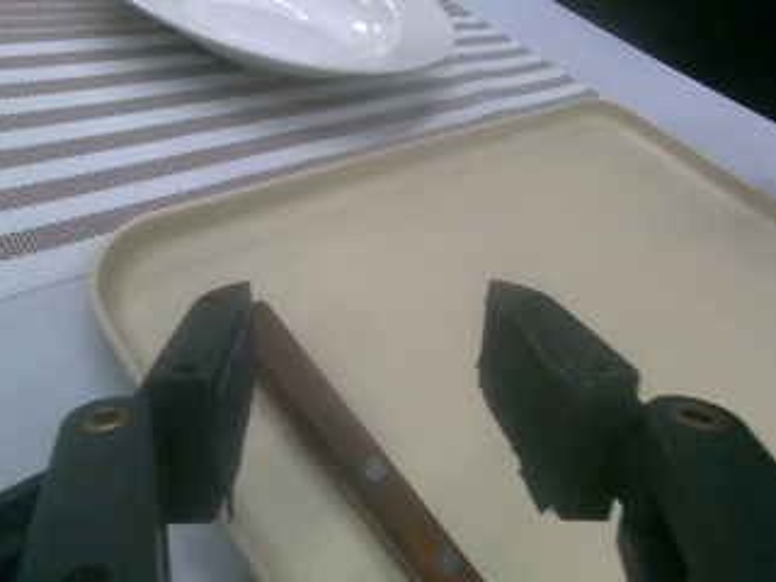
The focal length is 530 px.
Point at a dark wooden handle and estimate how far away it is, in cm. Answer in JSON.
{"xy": [338, 437], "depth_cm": 14.2}
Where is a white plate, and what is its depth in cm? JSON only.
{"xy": [287, 37], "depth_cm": 31.6}
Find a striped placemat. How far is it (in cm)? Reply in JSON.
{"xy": [23, 120], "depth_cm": 21.2}
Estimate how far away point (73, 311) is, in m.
0.161
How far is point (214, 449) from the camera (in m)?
0.073
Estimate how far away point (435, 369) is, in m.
0.179
